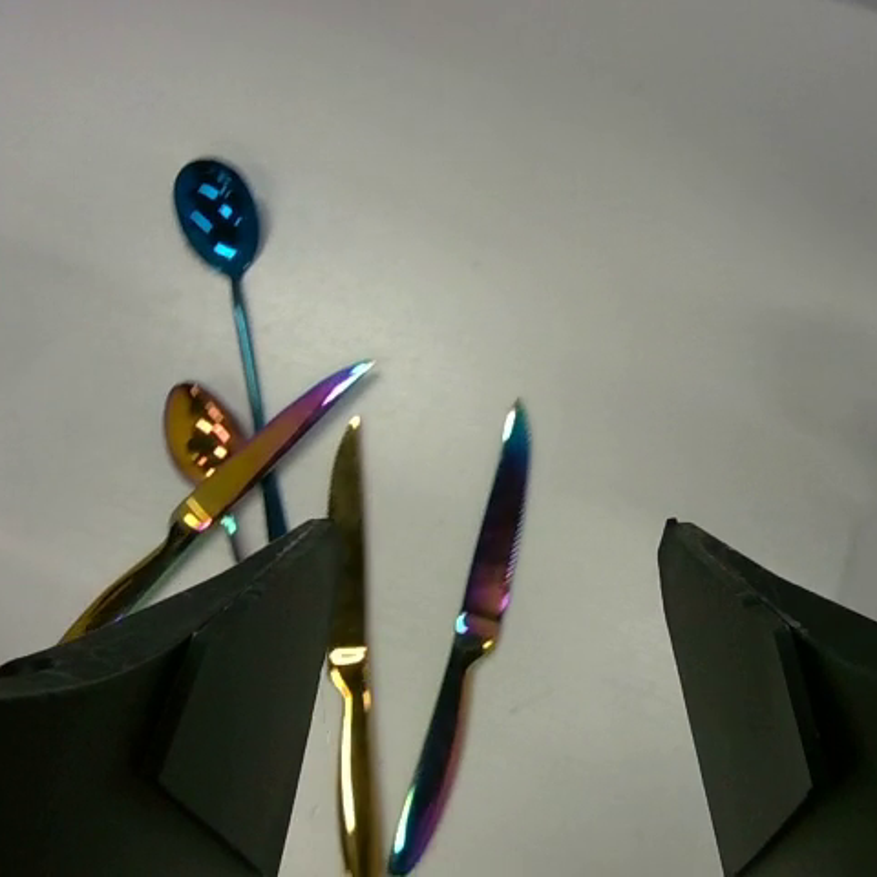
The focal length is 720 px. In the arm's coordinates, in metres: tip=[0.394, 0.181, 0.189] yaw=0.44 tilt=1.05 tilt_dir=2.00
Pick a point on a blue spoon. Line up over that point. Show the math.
Blue spoon: at (216, 209)
Spot straight below the gripper: (497, 558)
Offset right in the image ~ -0.132 m
Offset up in the image ~ 0.163 m
Image right, in the arm's axes = (cos(yaw), sin(yaw)) = (cos(0.44), sin(0.44)) = (0.905, 0.426)
Image up, in the arm's axes = (-sin(yaw), cos(yaw)) = (-0.426, 0.905)
Move = offset right * image right + offset up * image up = -0.132 * (0.905, 0.426) + 0.163 * (-0.426, 0.905) = (-0.189, 0.091) m
Goal = tip + move = (0.394, 0.181) + (-0.189, 0.091) = (0.205, 0.272) m
Distance to move = sqrt((-0.189)**2 + 0.091**2) = 0.210 m
Lined up to begin with (within 0.02 m)? 0.210 >= 0.02, so no
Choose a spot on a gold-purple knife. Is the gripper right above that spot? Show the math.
Gold-purple knife: at (488, 589)
Spot straight below the gripper: (497, 558)
Offset right in the image ~ -0.004 m
Offset up in the image ~ -0.014 m
Image right, in the arm's axes = (cos(yaw), sin(yaw)) = (cos(0.44), sin(0.44)) = (0.905, 0.426)
Image up, in the arm's axes = (-sin(yaw), cos(yaw)) = (-0.426, 0.905)
Move = offset right * image right + offset up * image up = -0.004 * (0.905, 0.426) + (-0.014) * (-0.426, 0.905) = (0.002, -0.014) m
Goal = tip + move = (0.394, 0.181) + (0.002, -0.014) = (0.396, 0.167) m
Distance to move = sqrt(0.002**2 + (-0.014)**2) = 0.014 m
Lined up (within 0.02 m)? 0.014 < 0.02, so yes
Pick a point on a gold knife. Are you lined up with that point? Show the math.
Gold knife: at (349, 675)
Spot straight below the gripper: (497, 558)
Offset right in the image ~ -0.066 m
Offset up in the image ~ -0.052 m
Image right, in the arm's axes = (cos(yaw), sin(yaw)) = (cos(0.44), sin(0.44)) = (0.905, 0.426)
Image up, in the arm's axes = (-sin(yaw), cos(yaw)) = (-0.426, 0.905)
Move = offset right * image right + offset up * image up = -0.066 * (0.905, 0.426) + (-0.052) * (-0.426, 0.905) = (-0.038, -0.075) m
Goal = tip + move = (0.394, 0.181) + (-0.038, -0.075) = (0.356, 0.106) m
Distance to move = sqrt((-0.038)**2 + (-0.075)**2) = 0.084 m
Lined up (within 0.02 m)? 0.084 >= 0.02, so no
